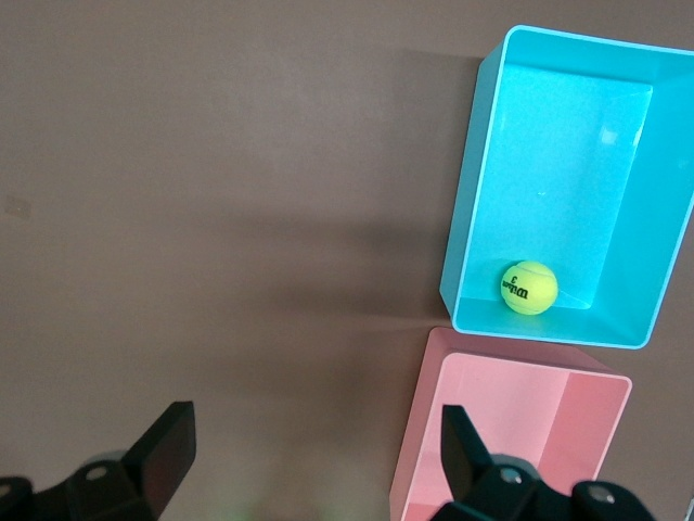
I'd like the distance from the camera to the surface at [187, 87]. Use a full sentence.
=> The estimated depth of the surface at [187, 87] from the camera is 48.8 centimeters.
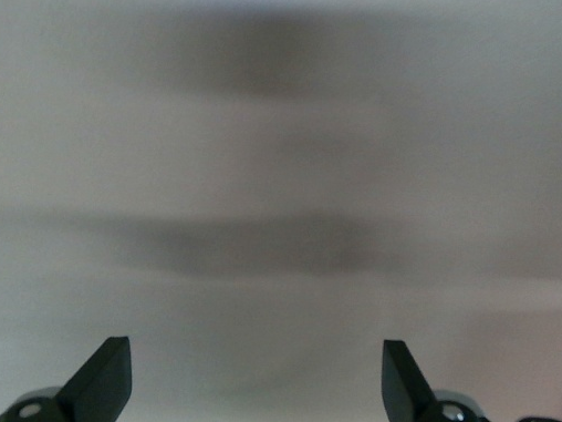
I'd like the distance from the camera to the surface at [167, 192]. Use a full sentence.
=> The estimated depth of the surface at [167, 192] from the camera is 20.4 centimeters.
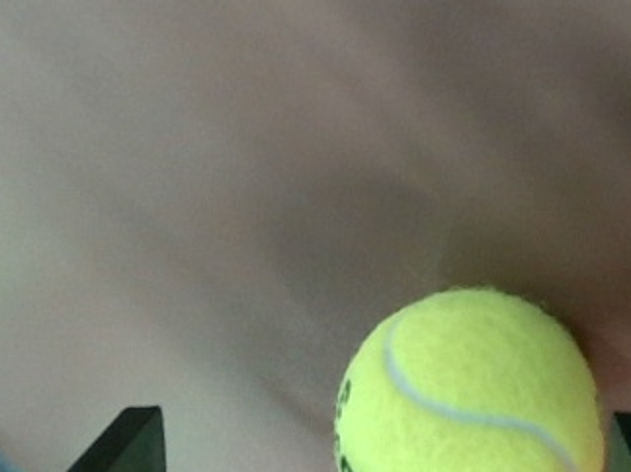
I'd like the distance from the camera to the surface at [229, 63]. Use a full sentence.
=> The estimated depth of the surface at [229, 63] from the camera is 20.9 centimeters.
